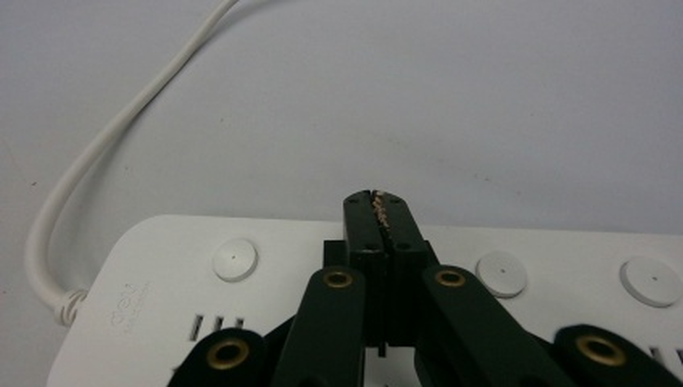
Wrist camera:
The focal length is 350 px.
The range from the camera to the strip at (147, 297) is 107 millimetres.
Of the two, point (94, 95) and point (384, 258), the one nearest the camera is point (384, 258).
In this image, the depth of point (624, 52) is roughly 209 millimetres.
Depth-wise, of point (620, 266) and point (484, 44), the nearer is point (620, 266).
